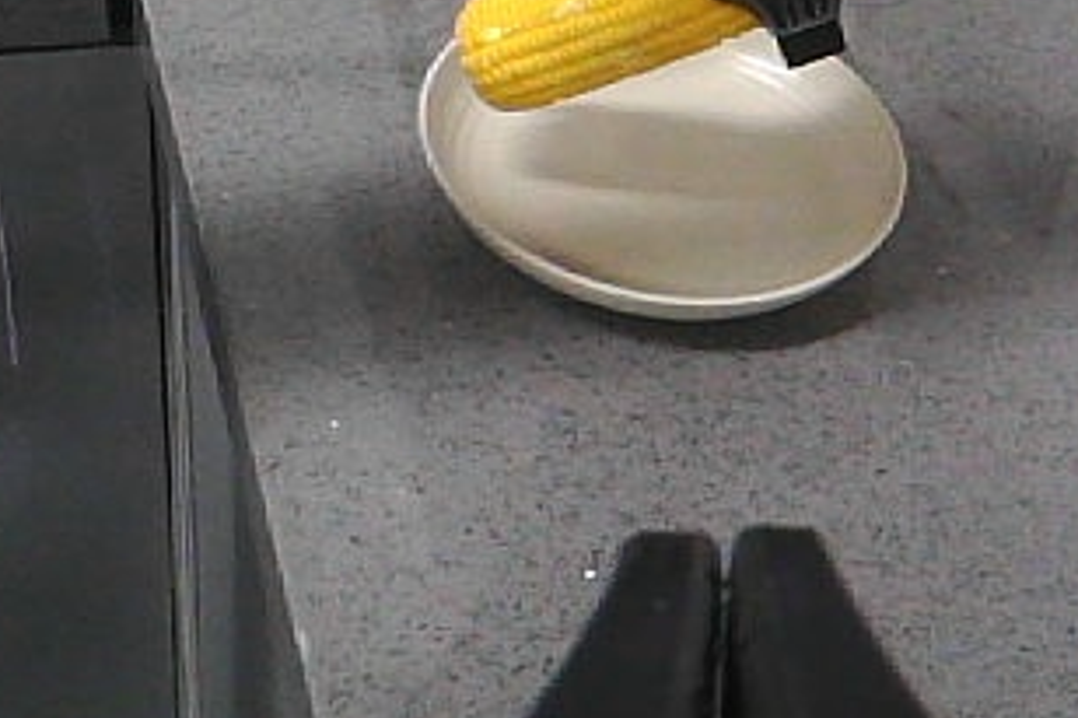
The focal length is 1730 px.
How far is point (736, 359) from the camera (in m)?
0.632
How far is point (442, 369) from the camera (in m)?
0.604
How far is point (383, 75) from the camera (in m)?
0.716
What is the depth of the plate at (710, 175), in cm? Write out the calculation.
True size ≈ 18.3 cm
Edge pixels: (441, 188), (903, 167)
Apparent size = √((903 − 441)² + (188 − 167)²) = 462 px
Distance = focal length × true size / apparent size = 1730 × 18.3 / 462 = 68.5 cm
